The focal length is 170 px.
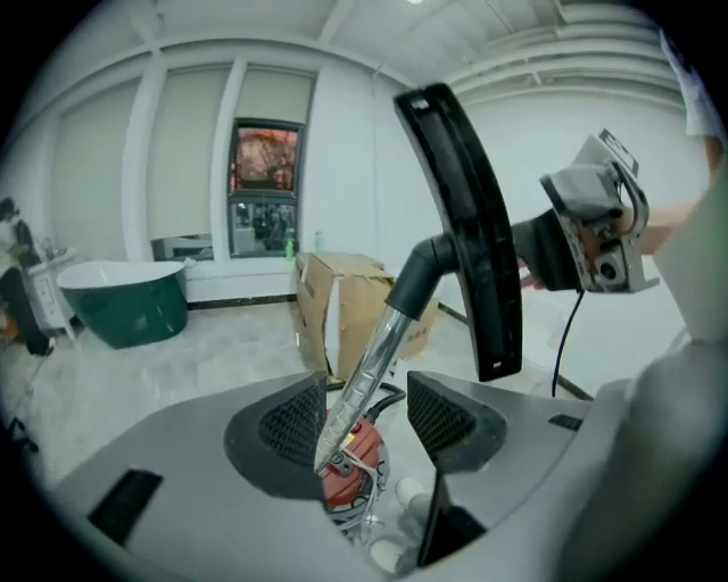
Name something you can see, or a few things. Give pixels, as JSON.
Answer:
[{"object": "green tub", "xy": [125, 300]}, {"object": "black floor nozzle", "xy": [466, 227]}, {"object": "metal wand", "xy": [370, 359]}]

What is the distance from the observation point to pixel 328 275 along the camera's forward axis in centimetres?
75.2

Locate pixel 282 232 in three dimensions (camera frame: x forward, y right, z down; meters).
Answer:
(1.723, -0.919, -0.615)

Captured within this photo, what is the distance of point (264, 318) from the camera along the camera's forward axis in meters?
1.425

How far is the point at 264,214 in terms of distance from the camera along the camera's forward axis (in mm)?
1567

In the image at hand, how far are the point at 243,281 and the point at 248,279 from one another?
0.172ft

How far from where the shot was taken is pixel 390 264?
2.194 metres

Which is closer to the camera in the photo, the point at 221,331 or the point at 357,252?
the point at 221,331

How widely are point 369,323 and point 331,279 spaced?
0.951 ft

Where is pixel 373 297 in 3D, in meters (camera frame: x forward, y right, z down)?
(0.826, 0.035, 0.043)

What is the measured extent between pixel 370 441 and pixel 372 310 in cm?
55.4

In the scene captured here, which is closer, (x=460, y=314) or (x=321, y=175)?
(x=321, y=175)

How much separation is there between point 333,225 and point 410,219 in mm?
1002

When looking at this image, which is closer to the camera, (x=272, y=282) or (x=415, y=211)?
(x=272, y=282)

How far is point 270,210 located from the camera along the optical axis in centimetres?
158.3

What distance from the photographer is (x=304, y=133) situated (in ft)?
4.451

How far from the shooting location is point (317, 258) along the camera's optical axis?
943 millimetres

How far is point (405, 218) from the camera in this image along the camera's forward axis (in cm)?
205.7
